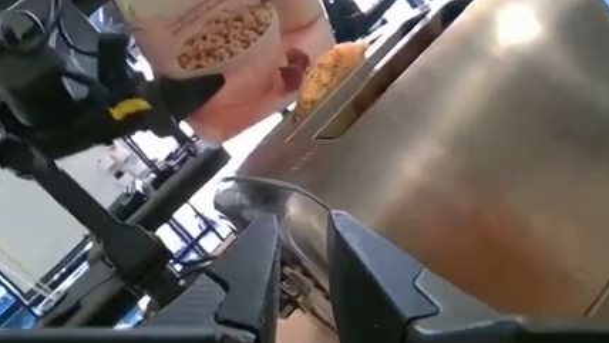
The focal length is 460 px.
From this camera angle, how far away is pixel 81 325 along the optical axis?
979 millimetres

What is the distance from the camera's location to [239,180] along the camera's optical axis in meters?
0.342

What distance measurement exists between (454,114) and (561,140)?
0.202 feet

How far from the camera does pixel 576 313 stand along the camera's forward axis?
26.4 centimetres

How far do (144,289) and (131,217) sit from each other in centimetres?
37.5

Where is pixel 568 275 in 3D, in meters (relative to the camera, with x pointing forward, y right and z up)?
(0.263, 0.141, -0.055)

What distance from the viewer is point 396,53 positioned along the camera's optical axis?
1.095ft

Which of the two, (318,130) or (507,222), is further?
(318,130)

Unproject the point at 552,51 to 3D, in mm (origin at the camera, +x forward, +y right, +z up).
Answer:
(270, 138, 68)

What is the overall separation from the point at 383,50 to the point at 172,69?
0.227 m

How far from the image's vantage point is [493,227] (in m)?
0.249

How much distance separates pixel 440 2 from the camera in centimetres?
33.5

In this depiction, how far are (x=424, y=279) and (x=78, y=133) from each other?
460mm

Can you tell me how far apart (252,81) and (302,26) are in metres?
0.087

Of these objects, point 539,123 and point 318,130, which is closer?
point 539,123

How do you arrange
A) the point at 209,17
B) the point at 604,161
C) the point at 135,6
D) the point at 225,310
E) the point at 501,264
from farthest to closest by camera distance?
1. the point at 209,17
2. the point at 135,6
3. the point at 604,161
4. the point at 501,264
5. the point at 225,310

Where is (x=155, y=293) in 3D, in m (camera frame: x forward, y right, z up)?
(0.731, -0.242, -0.198)

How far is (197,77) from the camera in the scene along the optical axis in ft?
1.592

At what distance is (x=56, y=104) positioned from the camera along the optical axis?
0.425 m

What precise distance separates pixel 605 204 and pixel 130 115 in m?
0.410

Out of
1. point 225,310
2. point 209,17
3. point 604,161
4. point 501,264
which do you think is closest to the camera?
point 225,310

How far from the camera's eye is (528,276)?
0.833 feet
